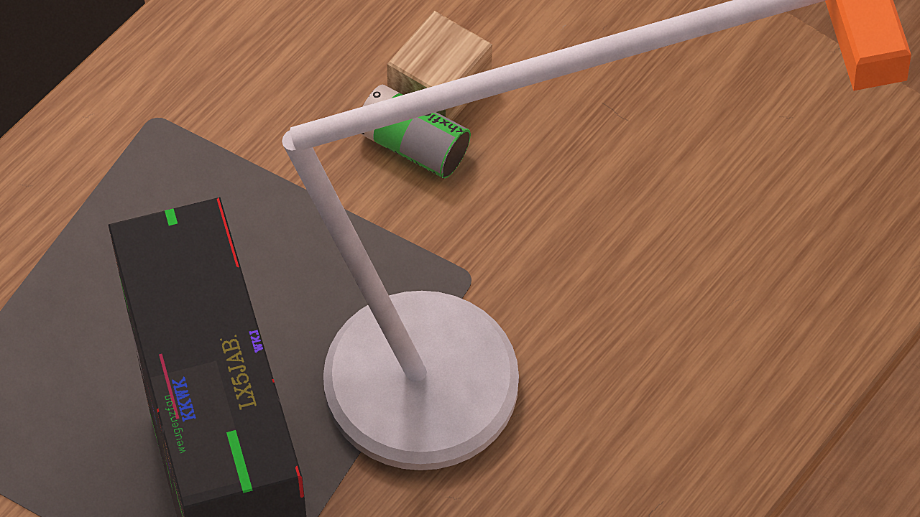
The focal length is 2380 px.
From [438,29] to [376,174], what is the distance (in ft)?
0.316

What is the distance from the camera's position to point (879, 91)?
146.9 cm

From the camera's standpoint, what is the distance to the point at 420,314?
136.4 cm

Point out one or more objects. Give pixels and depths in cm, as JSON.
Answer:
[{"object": "box", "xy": [205, 366], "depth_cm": 112.7}, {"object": "block", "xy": [438, 58], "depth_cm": 143.3}]

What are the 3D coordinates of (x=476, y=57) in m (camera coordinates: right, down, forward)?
(0.010, -0.121, 1.434)

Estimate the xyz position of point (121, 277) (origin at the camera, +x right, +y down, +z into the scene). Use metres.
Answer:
(-0.167, 0.009, 1.176)

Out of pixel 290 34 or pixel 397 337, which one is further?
pixel 290 34

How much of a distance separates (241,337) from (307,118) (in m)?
0.342

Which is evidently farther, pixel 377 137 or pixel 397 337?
pixel 377 137

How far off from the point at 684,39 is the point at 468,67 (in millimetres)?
348

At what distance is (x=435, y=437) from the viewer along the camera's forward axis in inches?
52.15

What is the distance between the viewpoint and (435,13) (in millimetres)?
1450

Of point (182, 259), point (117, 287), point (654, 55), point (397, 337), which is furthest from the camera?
point (654, 55)

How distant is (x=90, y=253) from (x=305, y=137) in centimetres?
32.8

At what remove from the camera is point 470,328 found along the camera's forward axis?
1.360 meters

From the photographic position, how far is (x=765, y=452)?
1344 millimetres

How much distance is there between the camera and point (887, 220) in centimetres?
142.2

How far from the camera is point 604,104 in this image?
57.56 inches
